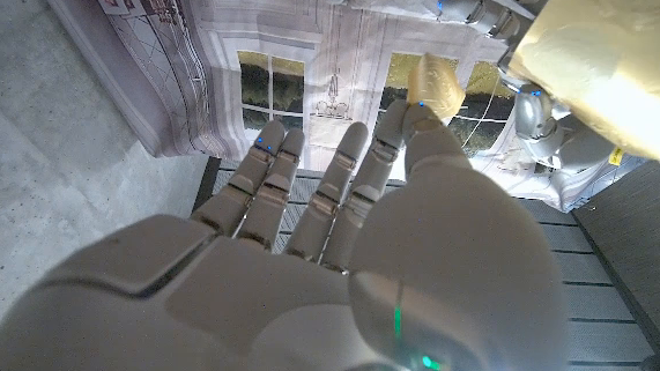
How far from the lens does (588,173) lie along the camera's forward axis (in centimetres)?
81.5

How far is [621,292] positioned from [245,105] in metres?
2.284

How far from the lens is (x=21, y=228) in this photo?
0.544 m

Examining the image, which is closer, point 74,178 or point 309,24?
point 309,24

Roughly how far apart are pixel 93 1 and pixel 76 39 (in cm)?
11.6

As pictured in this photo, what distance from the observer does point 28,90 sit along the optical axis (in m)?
0.544

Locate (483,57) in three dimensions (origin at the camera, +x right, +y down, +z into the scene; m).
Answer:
(0.341, -0.262, 0.585)

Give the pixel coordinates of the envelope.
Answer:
(610,58)

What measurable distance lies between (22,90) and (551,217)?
2.550 metres

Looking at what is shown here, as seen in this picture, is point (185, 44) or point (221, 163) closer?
point (185, 44)

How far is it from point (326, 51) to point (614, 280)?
2167 millimetres

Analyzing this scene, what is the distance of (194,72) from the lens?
0.664 metres

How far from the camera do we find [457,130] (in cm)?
69.6

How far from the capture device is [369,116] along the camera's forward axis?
67.0 cm

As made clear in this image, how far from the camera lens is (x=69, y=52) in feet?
2.084

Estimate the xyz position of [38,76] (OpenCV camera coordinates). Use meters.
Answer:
(-0.643, -0.221, 0.565)

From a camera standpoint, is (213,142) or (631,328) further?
(631,328)

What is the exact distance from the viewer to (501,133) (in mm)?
707
